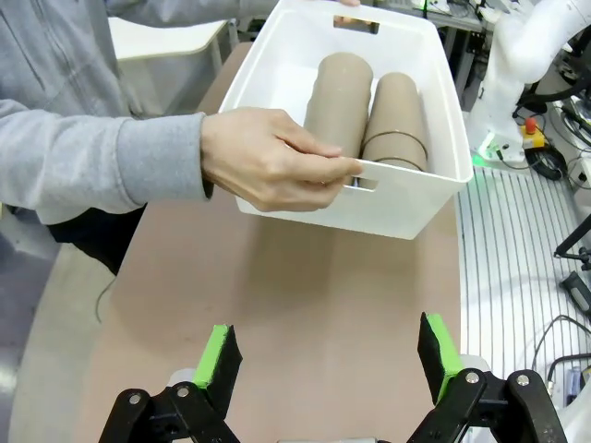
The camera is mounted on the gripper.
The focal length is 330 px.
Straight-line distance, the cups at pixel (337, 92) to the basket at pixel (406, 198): 170 mm.
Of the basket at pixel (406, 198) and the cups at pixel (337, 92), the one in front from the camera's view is the basket.
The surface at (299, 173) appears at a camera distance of 269 mm.
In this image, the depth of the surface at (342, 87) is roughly 409 mm.
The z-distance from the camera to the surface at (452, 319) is 491 mm.
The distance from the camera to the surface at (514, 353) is 575 mm.
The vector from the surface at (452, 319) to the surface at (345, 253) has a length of 212 mm.
